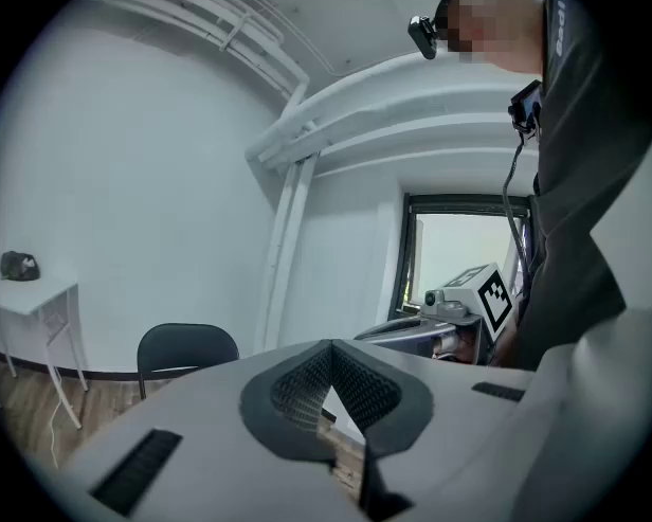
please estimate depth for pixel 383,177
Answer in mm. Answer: 1085 mm
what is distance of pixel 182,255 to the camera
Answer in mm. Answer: 1002 mm
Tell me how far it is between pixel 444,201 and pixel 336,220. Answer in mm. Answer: 867 mm
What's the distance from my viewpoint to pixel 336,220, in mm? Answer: 1265 mm
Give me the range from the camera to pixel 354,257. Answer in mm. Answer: 1114 mm
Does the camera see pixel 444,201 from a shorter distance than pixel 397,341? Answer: no
